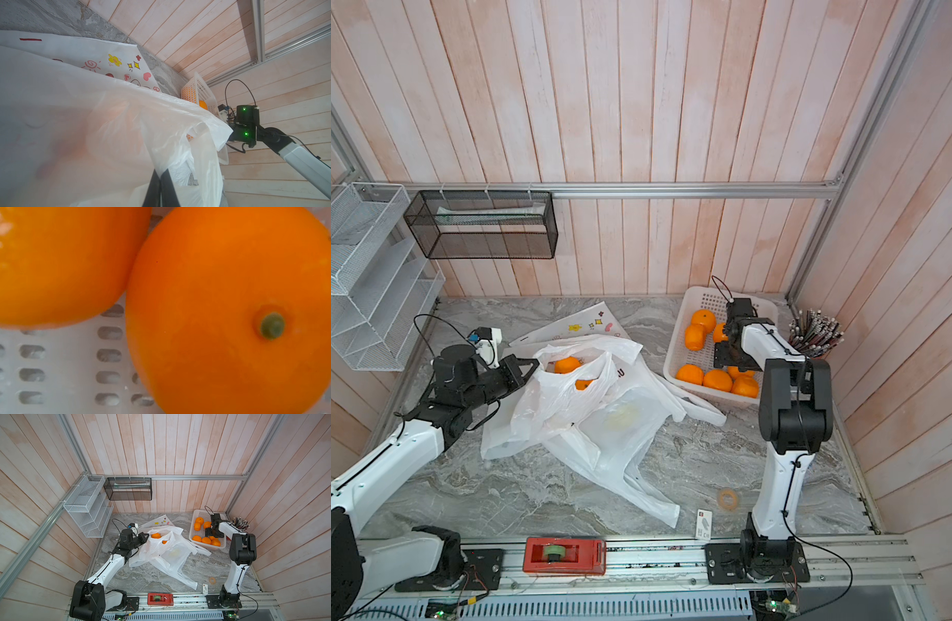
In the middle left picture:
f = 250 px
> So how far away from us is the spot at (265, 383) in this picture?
Close to 64 millimeters.
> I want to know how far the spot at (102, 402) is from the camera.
Approximately 122 millimeters.
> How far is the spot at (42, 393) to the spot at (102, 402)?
About 25 millimeters.
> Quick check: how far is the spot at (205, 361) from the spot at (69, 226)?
I get 43 millimeters.
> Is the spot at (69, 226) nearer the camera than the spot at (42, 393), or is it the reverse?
It's the spot at (69, 226).
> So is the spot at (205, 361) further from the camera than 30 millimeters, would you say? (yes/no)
Yes.
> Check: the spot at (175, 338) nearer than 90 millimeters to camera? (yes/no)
Yes.
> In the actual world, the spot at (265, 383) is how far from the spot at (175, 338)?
They're about 27 millimeters apart.
